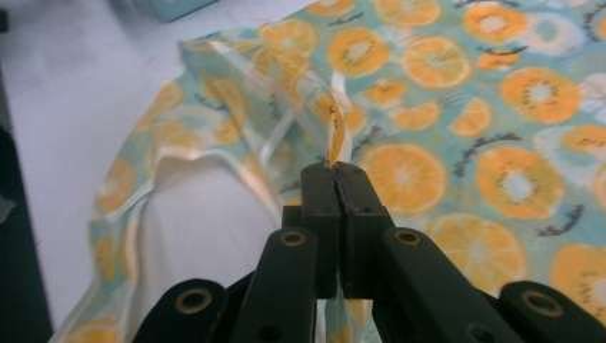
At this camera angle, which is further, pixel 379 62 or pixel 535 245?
pixel 379 62

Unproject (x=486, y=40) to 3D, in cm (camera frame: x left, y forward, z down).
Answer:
(-13.9, 23.3, -9.8)

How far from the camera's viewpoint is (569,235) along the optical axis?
164 mm

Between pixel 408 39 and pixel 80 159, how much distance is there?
261mm

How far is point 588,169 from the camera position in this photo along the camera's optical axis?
0.180 metres

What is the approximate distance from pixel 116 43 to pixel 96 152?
0.385 ft

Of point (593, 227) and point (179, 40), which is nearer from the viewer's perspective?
point (593, 227)

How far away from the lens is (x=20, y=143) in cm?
23.7

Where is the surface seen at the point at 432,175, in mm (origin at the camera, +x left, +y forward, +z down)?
(-78, 186, 3)

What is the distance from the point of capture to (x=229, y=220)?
0.189 metres

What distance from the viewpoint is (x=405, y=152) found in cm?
19.5

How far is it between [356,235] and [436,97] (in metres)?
0.171

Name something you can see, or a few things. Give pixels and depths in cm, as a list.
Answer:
- orange-print bag (458, 107): 20.7 cm

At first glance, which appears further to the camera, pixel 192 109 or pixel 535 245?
pixel 192 109

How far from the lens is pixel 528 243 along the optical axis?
0.163 meters

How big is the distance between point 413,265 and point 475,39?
0.237 meters

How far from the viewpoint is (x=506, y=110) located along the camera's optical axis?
0.664ft

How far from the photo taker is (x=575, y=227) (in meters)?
0.166
